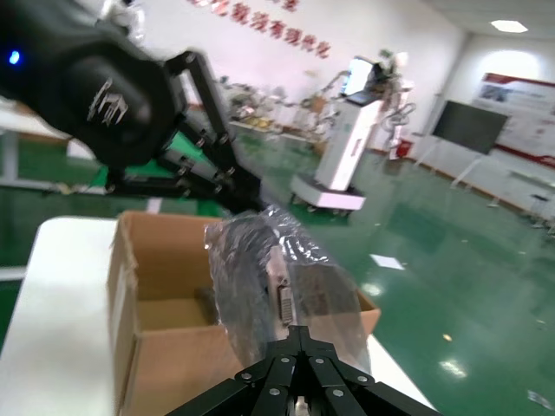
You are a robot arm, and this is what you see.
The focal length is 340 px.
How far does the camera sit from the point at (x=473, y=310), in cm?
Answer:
approximately 249.1 cm
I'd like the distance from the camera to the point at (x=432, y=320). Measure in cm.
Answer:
approximately 220.3 cm
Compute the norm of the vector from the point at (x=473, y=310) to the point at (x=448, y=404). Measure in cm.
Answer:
approximately 113.5 cm
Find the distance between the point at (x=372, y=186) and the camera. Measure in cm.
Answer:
approximately 495.7 cm
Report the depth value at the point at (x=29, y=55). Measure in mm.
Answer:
approximately 183 mm
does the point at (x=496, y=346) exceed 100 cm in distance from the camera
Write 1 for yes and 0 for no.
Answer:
1
